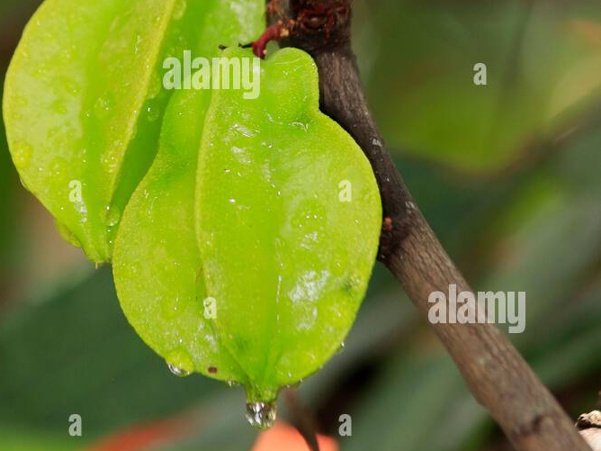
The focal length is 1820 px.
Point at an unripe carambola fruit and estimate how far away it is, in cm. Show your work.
Position in the image: (248, 232)
Edge pixels: (252, 420), (286, 49)
Size in the image = √((286 - 252)² + (420 - 49)²) = 373 px
Real size ≈ 7.7 cm
Distance from the camera = focal length × real size / size in the image = 1820 × 7.7 / 373 = 37.6 cm
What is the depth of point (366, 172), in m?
0.36
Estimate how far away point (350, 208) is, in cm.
36.1
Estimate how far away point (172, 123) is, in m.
0.39
